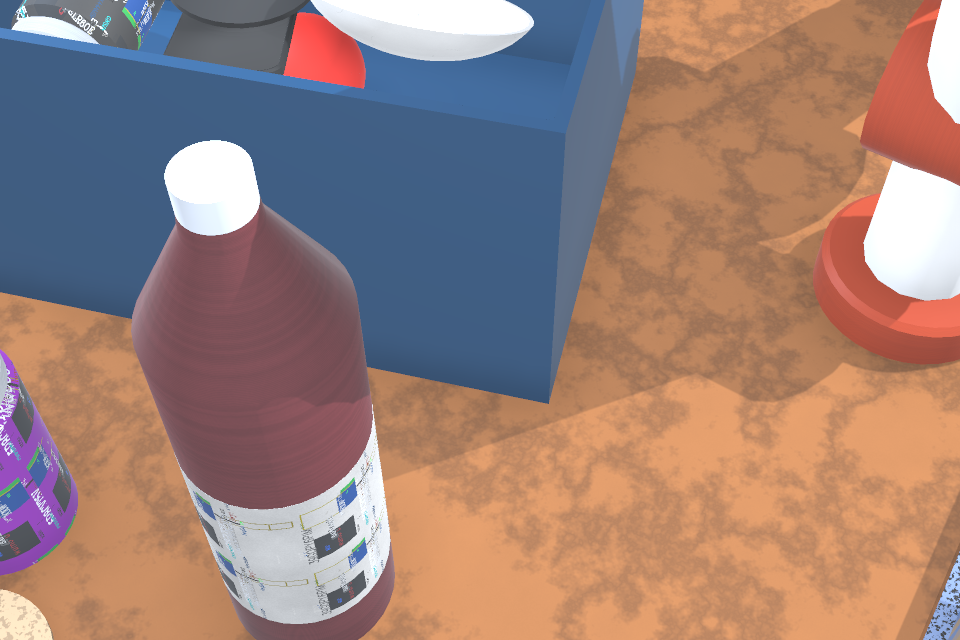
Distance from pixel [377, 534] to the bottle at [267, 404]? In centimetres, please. 15.7 centimeters.
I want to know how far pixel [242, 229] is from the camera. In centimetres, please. 43.3 centimeters.
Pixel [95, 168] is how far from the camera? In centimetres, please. 67.1 centimeters.
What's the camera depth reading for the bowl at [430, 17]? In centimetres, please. 85.2 centimeters.
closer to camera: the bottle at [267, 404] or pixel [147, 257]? The bottle at [267, 404].
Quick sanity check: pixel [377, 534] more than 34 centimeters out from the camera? Yep.
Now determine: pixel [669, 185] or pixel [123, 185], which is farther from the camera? Pixel [669, 185].
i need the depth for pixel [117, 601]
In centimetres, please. 66.6 centimeters.
